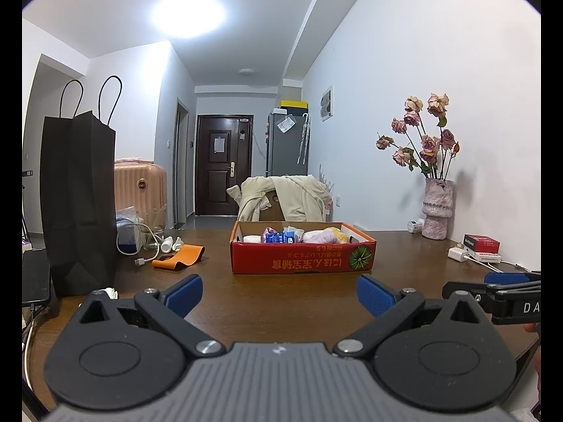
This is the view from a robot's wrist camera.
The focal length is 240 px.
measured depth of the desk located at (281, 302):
0.39 metres
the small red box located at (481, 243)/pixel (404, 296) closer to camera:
pixel (404, 296)
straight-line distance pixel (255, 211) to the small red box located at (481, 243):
1.10 metres
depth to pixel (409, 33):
0.90 metres
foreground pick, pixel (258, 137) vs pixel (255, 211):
pixel (255, 211)
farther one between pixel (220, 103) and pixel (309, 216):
pixel (220, 103)
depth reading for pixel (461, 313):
0.08 metres
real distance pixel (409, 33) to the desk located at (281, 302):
1.44 metres
